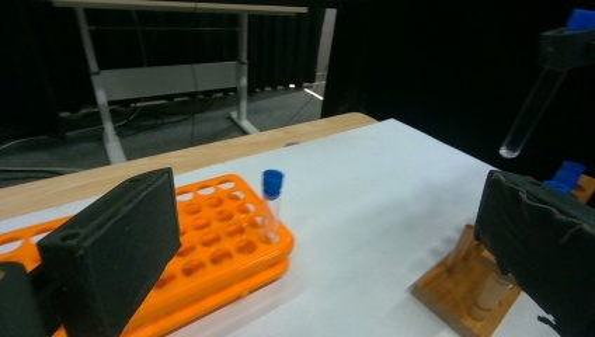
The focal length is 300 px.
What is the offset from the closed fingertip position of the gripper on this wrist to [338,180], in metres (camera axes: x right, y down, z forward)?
(0.051, 0.011, 0.329)

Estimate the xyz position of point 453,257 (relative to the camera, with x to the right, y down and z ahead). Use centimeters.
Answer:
(15.2, 8.6, 29.2)

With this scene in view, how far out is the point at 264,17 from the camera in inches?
85.96

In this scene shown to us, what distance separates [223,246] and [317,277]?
10.0cm

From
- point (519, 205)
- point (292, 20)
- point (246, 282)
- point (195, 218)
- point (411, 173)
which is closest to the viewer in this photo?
point (519, 205)

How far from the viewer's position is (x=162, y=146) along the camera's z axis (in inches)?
64.46

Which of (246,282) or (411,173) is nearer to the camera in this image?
(246,282)

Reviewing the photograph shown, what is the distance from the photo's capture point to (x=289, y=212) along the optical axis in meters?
0.370

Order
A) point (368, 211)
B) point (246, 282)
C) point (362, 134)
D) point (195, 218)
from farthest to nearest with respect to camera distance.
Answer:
point (362, 134), point (368, 211), point (195, 218), point (246, 282)

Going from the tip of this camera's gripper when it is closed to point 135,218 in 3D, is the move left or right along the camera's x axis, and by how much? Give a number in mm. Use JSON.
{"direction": "left", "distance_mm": 46}

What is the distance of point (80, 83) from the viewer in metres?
1.778

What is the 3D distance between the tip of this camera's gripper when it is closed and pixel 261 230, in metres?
0.157

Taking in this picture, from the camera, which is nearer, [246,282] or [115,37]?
[246,282]

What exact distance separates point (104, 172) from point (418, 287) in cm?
42.7

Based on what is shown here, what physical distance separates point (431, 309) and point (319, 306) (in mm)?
104

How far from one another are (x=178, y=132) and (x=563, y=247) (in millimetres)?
1894

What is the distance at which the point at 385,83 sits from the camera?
4.620 feet

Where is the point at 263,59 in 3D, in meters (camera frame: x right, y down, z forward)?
(-0.259, -0.842, 2.350)

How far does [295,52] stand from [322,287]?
8.099ft

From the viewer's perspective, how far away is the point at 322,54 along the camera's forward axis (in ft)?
9.066

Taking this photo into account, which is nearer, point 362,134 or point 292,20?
point 362,134

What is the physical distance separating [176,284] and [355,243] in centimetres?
19.5

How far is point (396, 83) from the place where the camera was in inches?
52.51

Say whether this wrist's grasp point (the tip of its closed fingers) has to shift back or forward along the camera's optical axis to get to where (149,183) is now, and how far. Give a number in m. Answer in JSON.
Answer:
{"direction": "back", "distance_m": 0.039}

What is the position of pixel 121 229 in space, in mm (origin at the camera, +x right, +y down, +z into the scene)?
(-35, 12, 61)

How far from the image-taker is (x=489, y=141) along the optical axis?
975 mm

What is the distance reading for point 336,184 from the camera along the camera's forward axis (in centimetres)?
43.4
